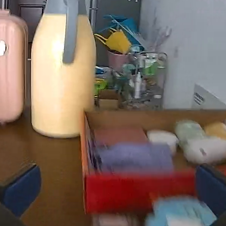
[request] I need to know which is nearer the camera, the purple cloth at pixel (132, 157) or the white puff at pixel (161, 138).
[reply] The nearer one is the purple cloth.
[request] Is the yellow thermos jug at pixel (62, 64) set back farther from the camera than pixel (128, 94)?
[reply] no
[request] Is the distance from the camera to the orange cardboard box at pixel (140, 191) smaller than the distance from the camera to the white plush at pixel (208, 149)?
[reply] yes
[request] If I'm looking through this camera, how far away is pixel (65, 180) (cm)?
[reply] About 44.5cm.
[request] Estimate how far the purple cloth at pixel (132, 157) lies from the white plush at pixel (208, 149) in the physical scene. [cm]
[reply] 14.3cm
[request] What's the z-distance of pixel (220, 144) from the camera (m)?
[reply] Looks like 0.496m.
